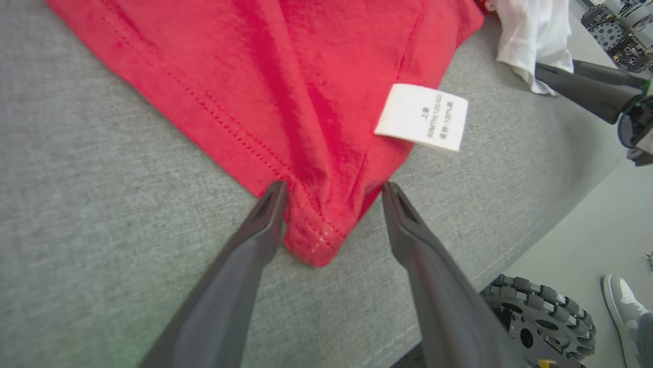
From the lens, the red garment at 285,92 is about 4 inches away.
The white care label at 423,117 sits 4 inches from the camera.
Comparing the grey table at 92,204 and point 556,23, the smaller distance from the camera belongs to the grey table at 92,204.
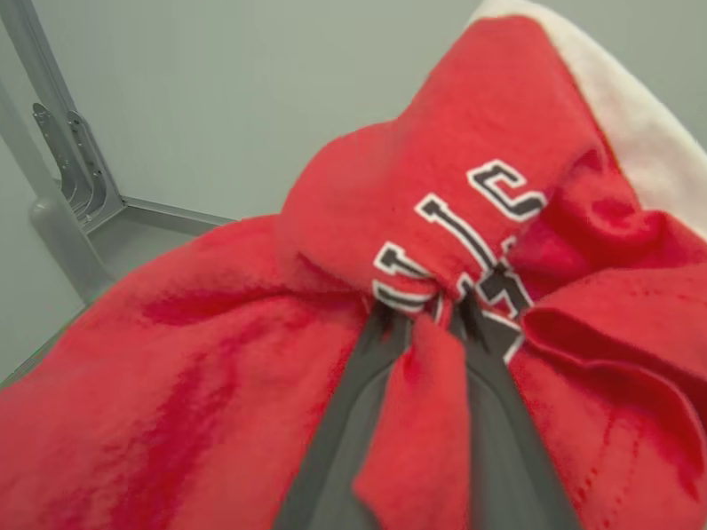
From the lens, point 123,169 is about 31 inches away.
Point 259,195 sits 29 inches from the camera.
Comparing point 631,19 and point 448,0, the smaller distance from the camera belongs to point 631,19.
